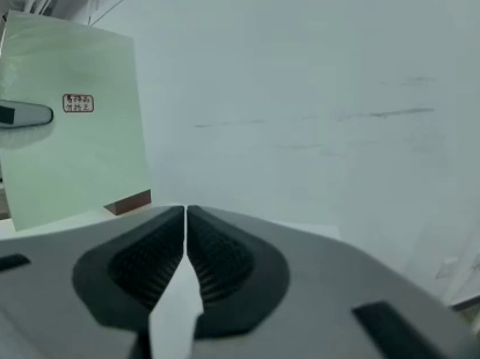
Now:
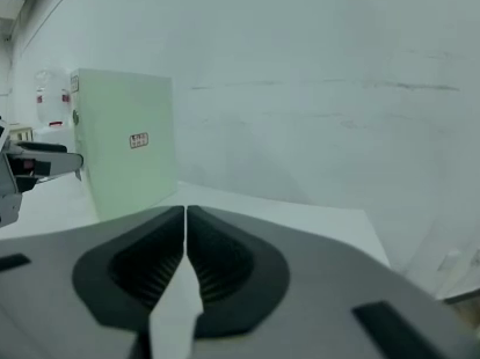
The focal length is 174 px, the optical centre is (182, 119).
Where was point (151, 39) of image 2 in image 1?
[160, 83]
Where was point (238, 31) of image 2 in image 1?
[232, 79]
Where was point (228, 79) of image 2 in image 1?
[225, 119]
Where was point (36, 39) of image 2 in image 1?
hidden
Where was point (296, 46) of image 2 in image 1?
[280, 90]
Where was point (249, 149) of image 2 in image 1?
[245, 178]
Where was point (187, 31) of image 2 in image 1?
[190, 78]
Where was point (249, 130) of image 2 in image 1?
[244, 161]
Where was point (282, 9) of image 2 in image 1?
[268, 59]
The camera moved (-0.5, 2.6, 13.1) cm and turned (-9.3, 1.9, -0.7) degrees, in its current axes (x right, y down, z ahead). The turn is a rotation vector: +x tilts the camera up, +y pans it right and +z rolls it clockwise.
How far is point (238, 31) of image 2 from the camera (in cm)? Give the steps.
Same point in image 1: (232, 79)
Lens distortion: too large to triangulate
Estimated depth ≈ 58.5 cm
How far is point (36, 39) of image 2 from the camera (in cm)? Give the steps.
Same point in image 1: hidden, so can't triangulate
Estimated depth ≈ 196.9 cm
